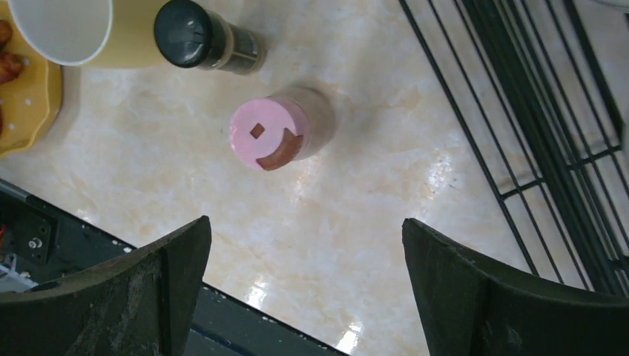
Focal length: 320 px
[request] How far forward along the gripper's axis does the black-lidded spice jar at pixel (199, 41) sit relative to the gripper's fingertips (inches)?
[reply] 4.5 inches more.
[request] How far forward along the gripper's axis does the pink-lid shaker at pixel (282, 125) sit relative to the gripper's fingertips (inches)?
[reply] 2.9 inches more.
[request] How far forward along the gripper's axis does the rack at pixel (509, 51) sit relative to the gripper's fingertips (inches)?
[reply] 6.3 inches more.
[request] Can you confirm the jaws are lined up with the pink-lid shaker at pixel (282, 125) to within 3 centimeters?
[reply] yes
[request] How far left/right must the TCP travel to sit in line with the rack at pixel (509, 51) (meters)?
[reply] Close to 0.160 meters to the right.
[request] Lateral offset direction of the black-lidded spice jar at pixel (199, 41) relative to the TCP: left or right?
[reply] Left, no doubt.
